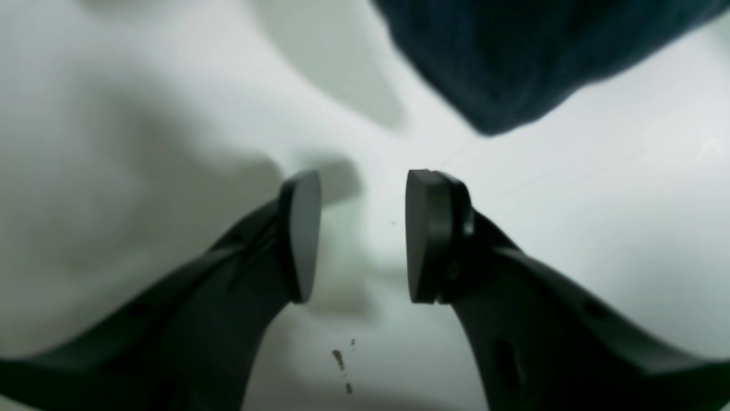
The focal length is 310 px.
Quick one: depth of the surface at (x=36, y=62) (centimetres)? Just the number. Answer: 18.7
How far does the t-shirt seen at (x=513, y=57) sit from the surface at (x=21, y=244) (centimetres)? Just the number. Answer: 30.2
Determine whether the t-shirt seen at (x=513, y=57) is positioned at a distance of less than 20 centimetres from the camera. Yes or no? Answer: Yes
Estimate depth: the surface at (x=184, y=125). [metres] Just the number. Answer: 0.175
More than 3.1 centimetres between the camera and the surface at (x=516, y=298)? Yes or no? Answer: Yes
